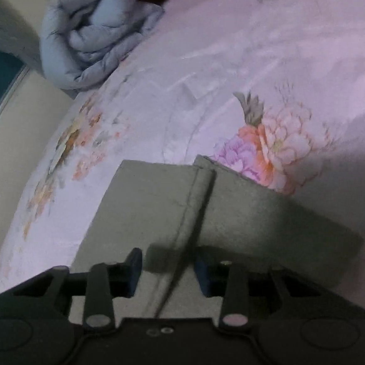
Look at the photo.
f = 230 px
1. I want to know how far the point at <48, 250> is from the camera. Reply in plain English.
It's roughly 35 centimetres from the lens.
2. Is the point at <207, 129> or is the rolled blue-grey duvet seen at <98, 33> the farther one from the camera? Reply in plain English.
Looks like the rolled blue-grey duvet seen at <98, 33>.
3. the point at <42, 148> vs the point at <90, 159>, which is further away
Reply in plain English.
The point at <42, 148> is the farther one.
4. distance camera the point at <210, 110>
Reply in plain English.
Approximately 22 centimetres.
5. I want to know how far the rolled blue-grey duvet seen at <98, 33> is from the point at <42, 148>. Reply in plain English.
Roughly 114 centimetres in a straight line.
